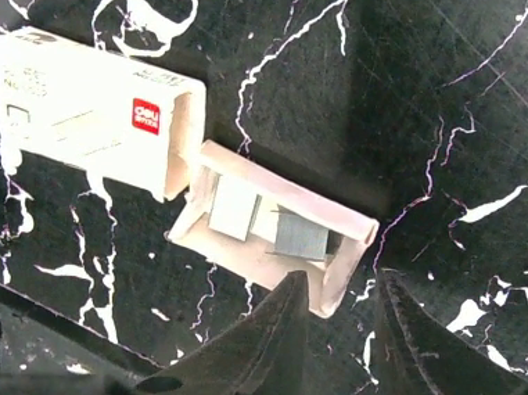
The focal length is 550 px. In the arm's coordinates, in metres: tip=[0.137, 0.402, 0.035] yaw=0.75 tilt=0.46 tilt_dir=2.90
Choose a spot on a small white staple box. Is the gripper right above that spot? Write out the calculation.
Small white staple box: pixel (96, 115)
Spot straight below the gripper: (349, 267)
Error right in the picture ~ -0.065 m
Error up in the picture ~ 0.044 m
Picture right, in the arm's axes = (cos(yaw), sin(yaw)) = (cos(0.75), sin(0.75)) = (0.732, 0.682)
Picture up, in the arm's axes = (-sin(yaw), cos(yaw)) = (-0.682, 0.732)
Move = error right * picture right + error up * picture up = -0.065 * (0.732, 0.682) + 0.044 * (-0.682, 0.732) = (-0.078, -0.012) m
Goal = tip + move = (0.137, 0.402) + (-0.078, -0.012) = (0.059, 0.390) m
Distance to move = sqrt((-0.078)**2 + (-0.012)**2) = 0.079 m
Lined up (within 0.02 m)? 0.079 >= 0.02, so no
